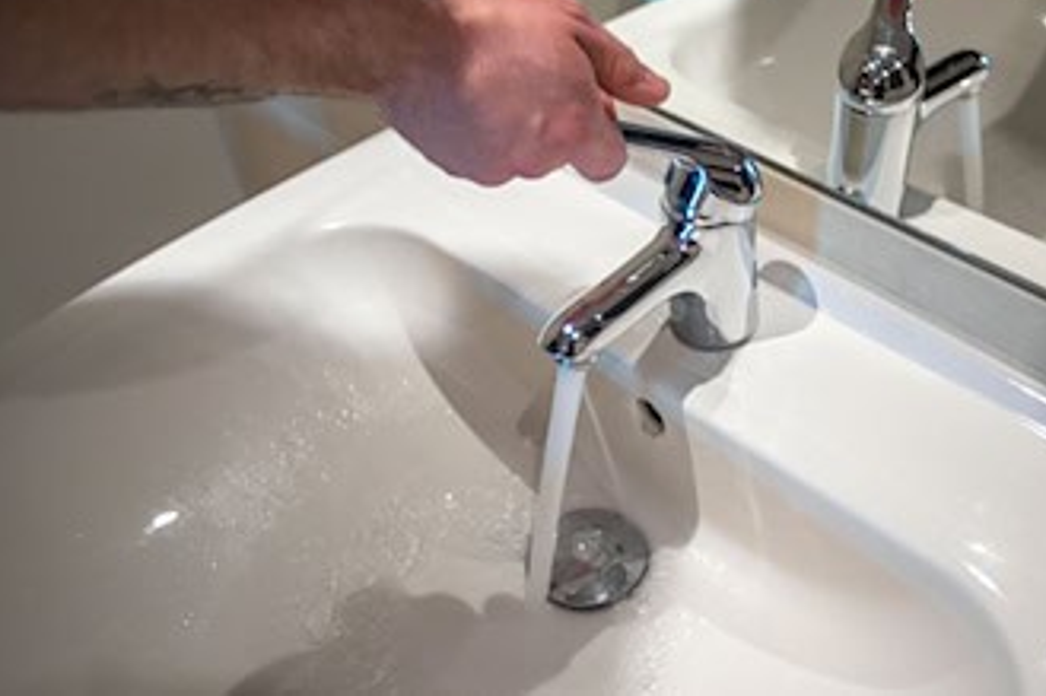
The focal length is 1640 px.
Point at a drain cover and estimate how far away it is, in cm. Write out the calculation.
Pixel: (596, 560)
Opposite edges: (564, 605), (624, 519)
Apparent size = √((624 − 564)² + (605 − 519)²) = 105 px
Physical size ≈ 5.8 cm
Depth = focal length × physical size ÷ apparent size = 1640 × 5.8 ÷ 105 = 90.6 cm
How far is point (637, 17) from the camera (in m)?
0.990
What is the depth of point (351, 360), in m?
0.947
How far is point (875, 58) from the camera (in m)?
0.860
